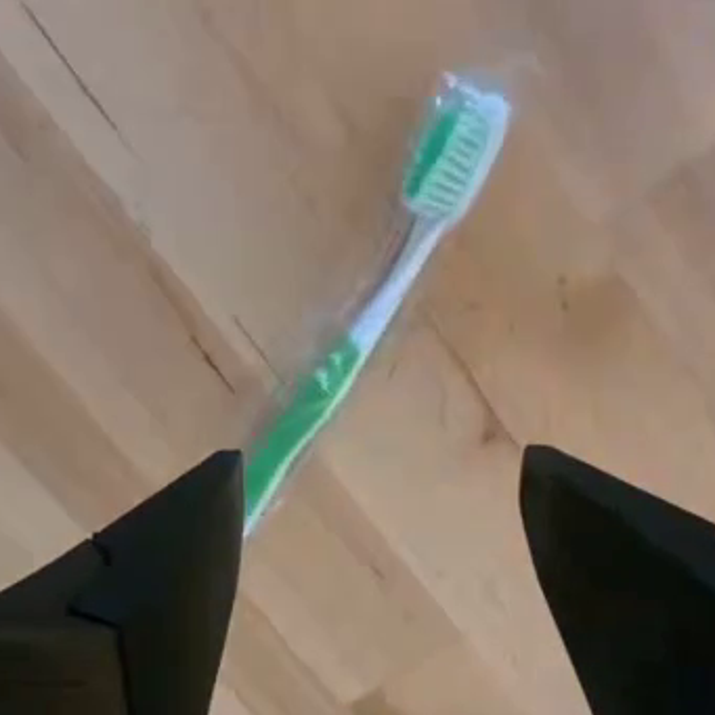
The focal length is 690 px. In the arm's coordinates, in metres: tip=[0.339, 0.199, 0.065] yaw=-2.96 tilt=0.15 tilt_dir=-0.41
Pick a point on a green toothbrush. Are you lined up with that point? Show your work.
Green toothbrush: at (367, 340)
Going straight down, the gripper lands at: (408, 357)
Offset right in the image ≈ -0.010 m
Offset up in the image ≈ 0.005 m
Image right, in the arm's axes = (cos(yaw), sin(yaw)) = (cos(-2.96), sin(-2.96)) = (-0.984, -0.181)
Image up, in the arm's axes = (-sin(yaw), cos(yaw)) = (0.181, -0.984)
Move = offset right × image right + offset up × image up = -0.010 × (-0.984, -0.181) + 0.005 × (0.181, -0.984) = (0.011, -0.003) m
Target = tip + move = (0.339, 0.199) + (0.011, -0.003) = (0.350, 0.196) m
Distance to move = √(0.011² + (-0.003)²) = 0.011 m
Lined up (within 0.02 m)? 0.011 < 0.02, so yes
